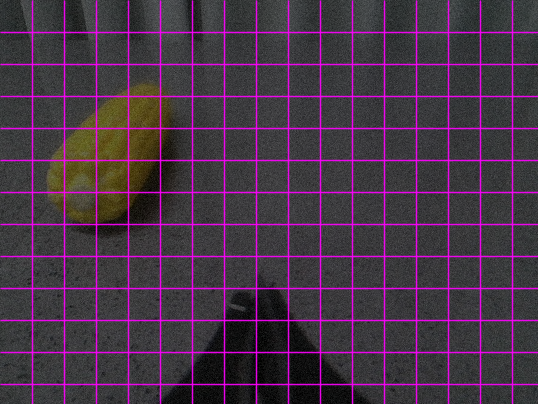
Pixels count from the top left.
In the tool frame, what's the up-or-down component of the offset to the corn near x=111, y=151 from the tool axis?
up 14 millimeters
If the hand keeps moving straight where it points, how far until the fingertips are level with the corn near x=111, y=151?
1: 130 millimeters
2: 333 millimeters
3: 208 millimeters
1
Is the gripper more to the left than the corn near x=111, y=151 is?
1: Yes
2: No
2
